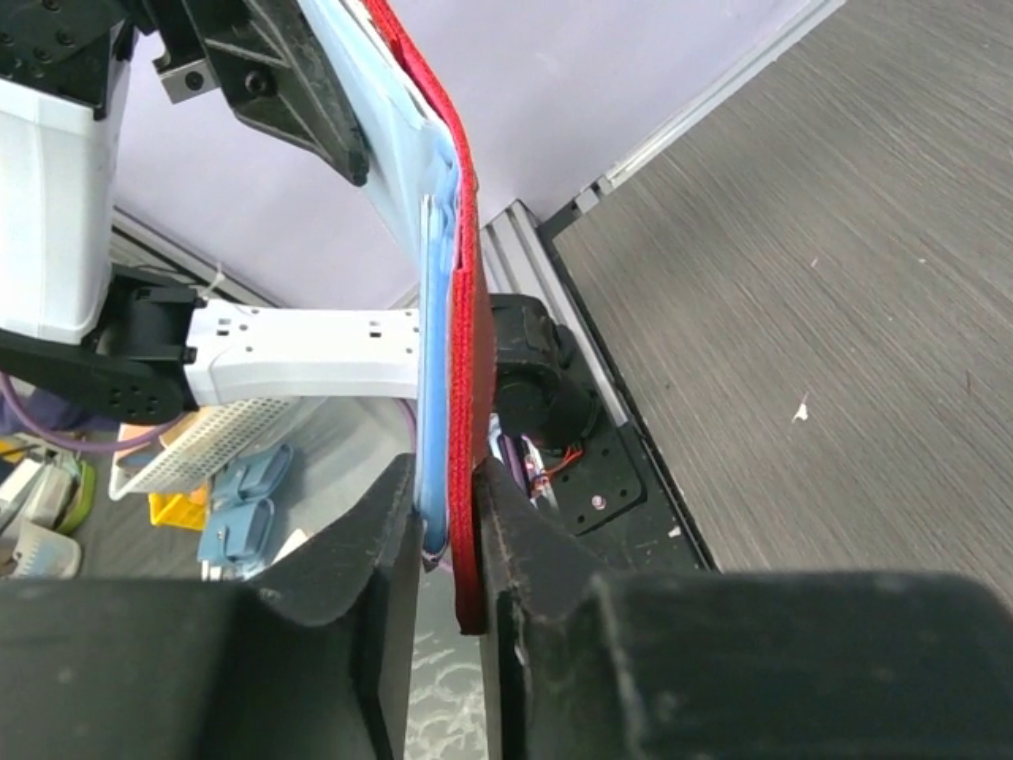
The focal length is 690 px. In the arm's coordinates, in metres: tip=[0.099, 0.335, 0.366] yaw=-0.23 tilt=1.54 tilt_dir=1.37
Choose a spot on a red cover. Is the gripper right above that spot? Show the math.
Red cover: at (467, 380)
Where the gripper would land: (865, 730)
Error right in the picture ≈ 0.025 m, after correcting for the viewing angle (in raw pixels, the point is left of the landing spot)
Error up in the picture ≈ -0.001 m
Picture right, in the arm's axes = (cos(yaw), sin(yaw)) = (cos(-0.23), sin(-0.23)) = (0.974, -0.228)
Picture up, in the arm's axes = (-sin(yaw), cos(yaw)) = (0.228, 0.974)
Move = error right × picture right + error up × picture up = 0.025 × (0.974, -0.228) + (-0.001) × (0.228, 0.974) = (0.024, -0.007) m
Target = tip + move = (0.099, 0.335) + (0.024, -0.007) = (0.123, 0.328) m
Length of the move = √(0.024² + (-0.007)²) = 0.025 m
Lined up (within 0.02 m)? 0.025 ≥ 0.02, so no
